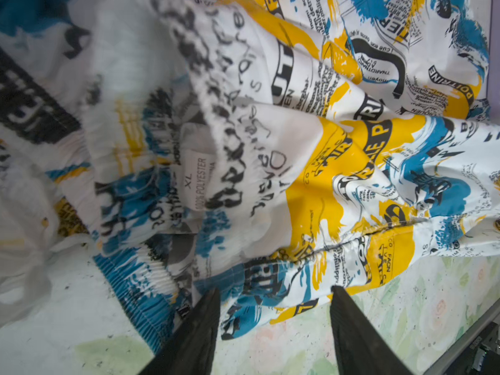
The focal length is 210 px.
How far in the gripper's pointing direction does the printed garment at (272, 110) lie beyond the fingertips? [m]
0.038 metres or so.
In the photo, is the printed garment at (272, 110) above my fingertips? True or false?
True.
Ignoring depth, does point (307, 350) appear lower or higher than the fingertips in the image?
In the image, point (307, 350) appears lower than the fingertips.
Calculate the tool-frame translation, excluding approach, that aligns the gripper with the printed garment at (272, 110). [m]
It's 0.001 metres to the left and 0.071 metres up in the gripper's frame.
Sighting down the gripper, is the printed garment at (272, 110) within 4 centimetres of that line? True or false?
False.
